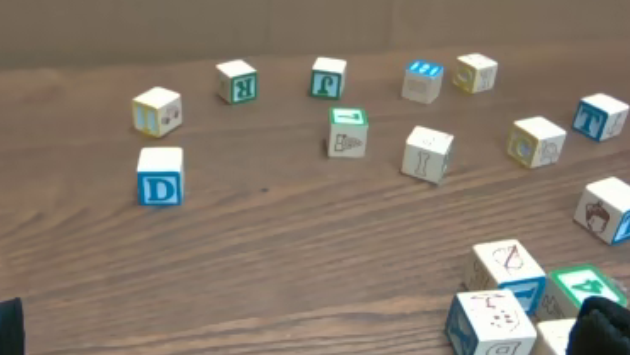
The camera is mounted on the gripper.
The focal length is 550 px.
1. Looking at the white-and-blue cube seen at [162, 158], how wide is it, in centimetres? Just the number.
3.1
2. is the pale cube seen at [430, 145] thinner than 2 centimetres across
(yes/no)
No.
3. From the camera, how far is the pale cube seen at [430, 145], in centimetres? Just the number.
41.8
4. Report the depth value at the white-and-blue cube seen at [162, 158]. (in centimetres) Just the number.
38.7
